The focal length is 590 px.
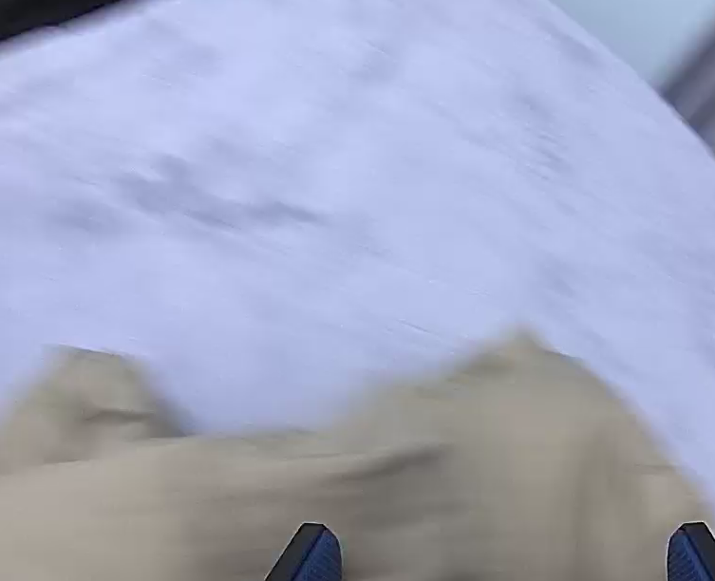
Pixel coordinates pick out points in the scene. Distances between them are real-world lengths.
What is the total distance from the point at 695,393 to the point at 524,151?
251 millimetres

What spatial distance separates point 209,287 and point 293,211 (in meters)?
0.08

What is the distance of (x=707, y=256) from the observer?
0.48 meters

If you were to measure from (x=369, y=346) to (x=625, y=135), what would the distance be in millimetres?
388

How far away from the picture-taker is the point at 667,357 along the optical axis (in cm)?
40.0

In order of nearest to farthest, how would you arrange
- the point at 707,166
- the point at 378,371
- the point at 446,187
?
the point at 378,371, the point at 446,187, the point at 707,166

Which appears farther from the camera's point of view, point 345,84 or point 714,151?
point 714,151

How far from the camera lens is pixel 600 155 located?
1.697 ft

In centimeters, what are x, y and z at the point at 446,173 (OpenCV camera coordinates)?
(6.6, -9.1, 44.6)

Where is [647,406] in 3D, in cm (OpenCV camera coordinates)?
(20.1, 7.9, 36.9)

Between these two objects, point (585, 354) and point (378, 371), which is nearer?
point (378, 371)

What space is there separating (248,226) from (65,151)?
0.16 meters

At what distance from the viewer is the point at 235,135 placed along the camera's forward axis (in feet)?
1.37

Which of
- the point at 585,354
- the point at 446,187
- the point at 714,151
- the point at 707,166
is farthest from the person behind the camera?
the point at 714,151

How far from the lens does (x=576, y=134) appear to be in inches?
20.70

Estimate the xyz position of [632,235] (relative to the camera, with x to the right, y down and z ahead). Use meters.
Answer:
(0.233, -0.052, 0.465)

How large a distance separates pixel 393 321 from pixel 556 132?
11.19 inches

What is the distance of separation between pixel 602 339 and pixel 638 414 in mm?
61

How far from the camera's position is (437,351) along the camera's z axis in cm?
35.1

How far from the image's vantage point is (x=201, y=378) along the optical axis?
0.31 meters

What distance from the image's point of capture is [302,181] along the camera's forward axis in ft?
1.33

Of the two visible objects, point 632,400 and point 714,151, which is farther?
point 714,151

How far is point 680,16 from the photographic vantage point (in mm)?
949
